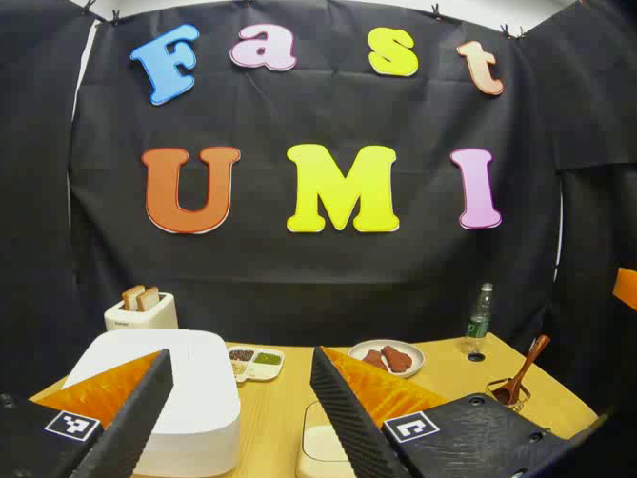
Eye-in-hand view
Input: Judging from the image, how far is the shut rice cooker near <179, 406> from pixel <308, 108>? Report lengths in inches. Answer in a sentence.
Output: The segment joining the shut rice cooker near <179, 406> and pixel <308, 108> has a length of 33.8 in.
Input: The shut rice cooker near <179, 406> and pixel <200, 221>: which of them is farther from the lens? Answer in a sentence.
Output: Of the shut rice cooker near <179, 406> and pixel <200, 221>, the one sitting further away is pixel <200, 221>.
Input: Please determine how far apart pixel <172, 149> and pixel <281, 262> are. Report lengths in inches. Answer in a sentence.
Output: A string stretched from pixel <172, 149> to pixel <281, 262> would measure 19.5 in.
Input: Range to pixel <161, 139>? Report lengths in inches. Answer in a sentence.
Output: The photo places pixel <161, 139> at a depth of 30.5 in.
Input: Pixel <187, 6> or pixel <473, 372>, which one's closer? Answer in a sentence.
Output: Comparing pixel <473, 372> with pixel <187, 6>, the nearer to the camera is pixel <473, 372>.
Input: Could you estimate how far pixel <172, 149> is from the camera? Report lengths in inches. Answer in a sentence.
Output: The photo places pixel <172, 149> at a depth of 31.0 in.
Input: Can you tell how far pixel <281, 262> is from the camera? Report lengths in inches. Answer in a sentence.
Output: The distance between the camera and pixel <281, 262> comes out to 33.5 in.
